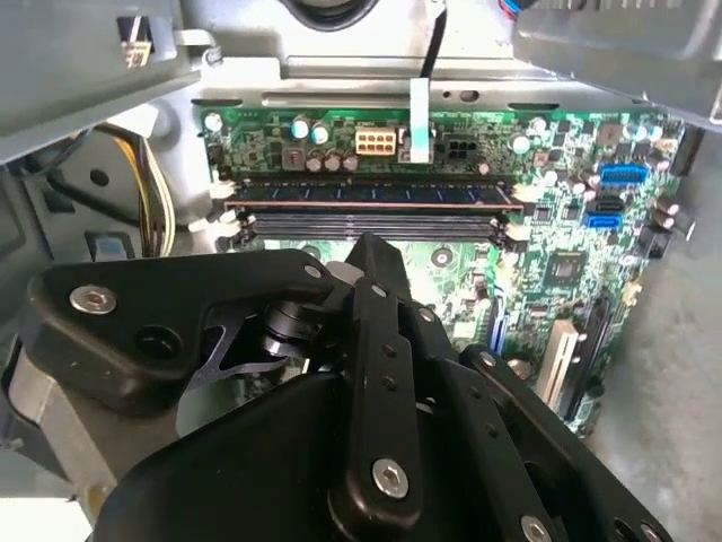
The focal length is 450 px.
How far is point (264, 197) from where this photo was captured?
20.7cm

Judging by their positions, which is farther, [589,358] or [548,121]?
[589,358]

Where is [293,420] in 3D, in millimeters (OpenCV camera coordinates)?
(-11, 25, 74)

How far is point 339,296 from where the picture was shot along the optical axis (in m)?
0.12

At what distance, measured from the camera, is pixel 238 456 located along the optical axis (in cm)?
6.3

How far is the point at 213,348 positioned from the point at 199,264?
0.02 meters

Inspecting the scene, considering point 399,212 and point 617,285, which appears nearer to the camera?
point 399,212

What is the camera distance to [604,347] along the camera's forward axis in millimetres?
285

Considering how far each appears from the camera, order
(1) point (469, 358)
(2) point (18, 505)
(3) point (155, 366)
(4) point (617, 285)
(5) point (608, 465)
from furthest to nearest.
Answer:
(5) point (608, 465) > (4) point (617, 285) > (2) point (18, 505) > (1) point (469, 358) > (3) point (155, 366)

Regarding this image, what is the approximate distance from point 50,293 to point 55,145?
214 mm

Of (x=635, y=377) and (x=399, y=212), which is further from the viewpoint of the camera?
(x=635, y=377)

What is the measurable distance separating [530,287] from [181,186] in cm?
20.7

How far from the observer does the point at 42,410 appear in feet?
0.22

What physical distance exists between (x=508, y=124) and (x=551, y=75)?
0.105 feet

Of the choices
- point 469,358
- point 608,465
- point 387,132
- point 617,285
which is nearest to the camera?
point 469,358

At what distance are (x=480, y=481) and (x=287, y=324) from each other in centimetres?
5.8

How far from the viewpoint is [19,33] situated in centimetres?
10.4

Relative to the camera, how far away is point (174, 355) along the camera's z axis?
7.0 cm

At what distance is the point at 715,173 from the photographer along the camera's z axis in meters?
0.21

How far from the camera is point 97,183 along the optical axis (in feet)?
0.80

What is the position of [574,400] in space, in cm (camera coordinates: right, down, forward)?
(14.4, 8.7, 29.7)

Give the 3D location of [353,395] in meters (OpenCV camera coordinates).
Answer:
(-0.001, 0.021, 0.075)

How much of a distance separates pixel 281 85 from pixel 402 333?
153mm
